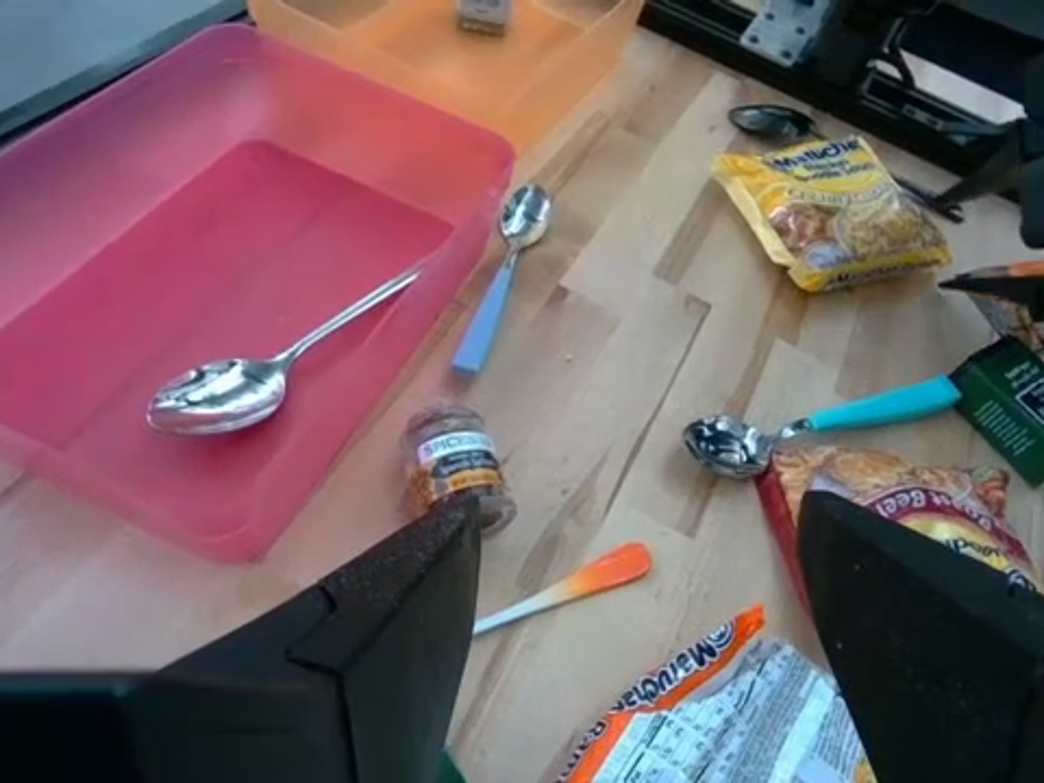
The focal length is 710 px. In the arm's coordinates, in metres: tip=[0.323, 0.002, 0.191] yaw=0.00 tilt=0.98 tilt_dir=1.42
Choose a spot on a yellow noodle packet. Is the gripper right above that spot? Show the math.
Yellow noodle packet: at (840, 227)
Going straight down, the gripper lands at: (489, 745)
Error right in the image ≈ 0.203 m
Error up in the image ≈ 0.308 m
Image right, in the arm's axes = (cos(yaw), sin(yaw)) = (cos(0.00), sin(0.00)) = (1.000, 0.000)
Image up, in the arm's axes = (-sin(yaw), cos(yaw)) = (0.000, 1.000)
Move = error right × image right + error up × image up = 0.203 × (1.000, 0.000) + 0.308 × (0.000, 1.000) = (0.203, 0.308) m
Goal = tip + move = (0.323, 0.002) + (0.203, 0.308) = (0.526, 0.310) m
Distance to move = √(0.203² + 0.308²) = 0.369 m
Lined up (within 0.02 m)? 0.369 ≥ 0.02, so no
